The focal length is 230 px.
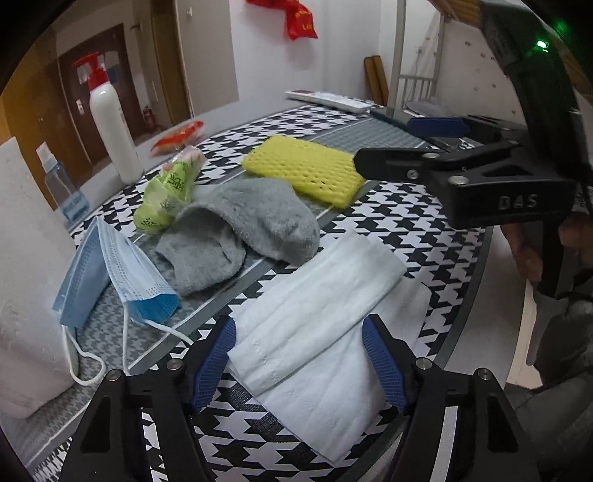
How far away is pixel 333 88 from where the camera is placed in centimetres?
147.1

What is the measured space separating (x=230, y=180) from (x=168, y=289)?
134 mm

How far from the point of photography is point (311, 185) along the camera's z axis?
18.0cm

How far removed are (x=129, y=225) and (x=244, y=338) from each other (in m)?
0.178

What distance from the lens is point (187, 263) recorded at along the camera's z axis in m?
0.138

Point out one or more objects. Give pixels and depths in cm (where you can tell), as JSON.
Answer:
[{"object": "white foam block", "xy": [30, 282]}, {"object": "houndstooth tablecloth", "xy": [426, 230], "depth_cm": 16.7}, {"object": "green plastic-wrapped packet", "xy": [169, 195], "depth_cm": 14.7}, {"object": "white folded cloth", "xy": [315, 315], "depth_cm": 11.4}, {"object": "grey fuzzy sock", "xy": [252, 226], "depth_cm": 14.7}]

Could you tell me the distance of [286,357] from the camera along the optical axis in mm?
102

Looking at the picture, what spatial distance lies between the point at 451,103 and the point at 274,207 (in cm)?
227.5

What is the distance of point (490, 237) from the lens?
0.163 m

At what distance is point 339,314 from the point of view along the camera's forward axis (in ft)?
0.387

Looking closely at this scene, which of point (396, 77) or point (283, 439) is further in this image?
point (396, 77)

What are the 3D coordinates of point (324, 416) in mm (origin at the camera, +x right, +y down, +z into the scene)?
(13, 77, 91)

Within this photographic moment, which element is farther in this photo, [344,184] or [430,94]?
[430,94]

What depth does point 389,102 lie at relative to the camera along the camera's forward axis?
3.569ft

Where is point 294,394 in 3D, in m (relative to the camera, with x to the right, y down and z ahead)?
(-0.002, 0.068, 0.099)

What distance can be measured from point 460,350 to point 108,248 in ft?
0.776

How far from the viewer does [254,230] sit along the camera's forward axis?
0.147 metres

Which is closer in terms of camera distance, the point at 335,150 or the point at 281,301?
the point at 281,301
